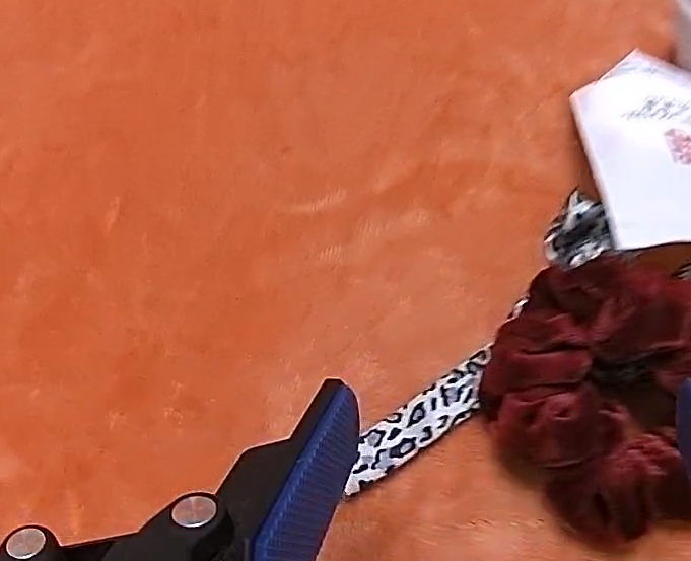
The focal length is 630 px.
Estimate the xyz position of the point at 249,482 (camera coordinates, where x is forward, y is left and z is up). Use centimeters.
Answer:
(9.5, 1.6, -3.1)

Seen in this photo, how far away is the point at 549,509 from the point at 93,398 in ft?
0.462

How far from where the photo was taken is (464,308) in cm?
19.2

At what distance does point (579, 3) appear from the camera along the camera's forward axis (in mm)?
249

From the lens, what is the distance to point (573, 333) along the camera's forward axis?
0.153 m

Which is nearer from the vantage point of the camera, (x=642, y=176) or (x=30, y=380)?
(x=642, y=176)

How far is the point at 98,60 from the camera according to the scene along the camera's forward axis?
24.3 centimetres

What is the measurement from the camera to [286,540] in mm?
87

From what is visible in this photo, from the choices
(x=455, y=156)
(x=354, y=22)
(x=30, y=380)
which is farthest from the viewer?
(x=354, y=22)

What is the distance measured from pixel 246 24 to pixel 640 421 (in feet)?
0.697

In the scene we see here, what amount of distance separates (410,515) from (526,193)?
0.377 feet

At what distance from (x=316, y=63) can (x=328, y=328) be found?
108mm

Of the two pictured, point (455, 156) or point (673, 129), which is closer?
point (673, 129)

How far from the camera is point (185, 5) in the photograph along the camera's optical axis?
0.255 m

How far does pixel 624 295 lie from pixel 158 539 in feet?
0.400

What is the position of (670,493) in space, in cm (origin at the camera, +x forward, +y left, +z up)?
(14.7, -8.4, -6.1)

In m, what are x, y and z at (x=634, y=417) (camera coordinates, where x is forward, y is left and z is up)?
(0.152, -0.075, -0.038)

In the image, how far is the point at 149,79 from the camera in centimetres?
23.6

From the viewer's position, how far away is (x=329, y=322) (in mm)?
192

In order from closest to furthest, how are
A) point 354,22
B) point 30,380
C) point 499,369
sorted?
point 499,369 < point 30,380 < point 354,22

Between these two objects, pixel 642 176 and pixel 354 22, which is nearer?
pixel 642 176

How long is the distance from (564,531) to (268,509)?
0.363 feet

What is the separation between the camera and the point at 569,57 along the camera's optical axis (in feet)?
0.770
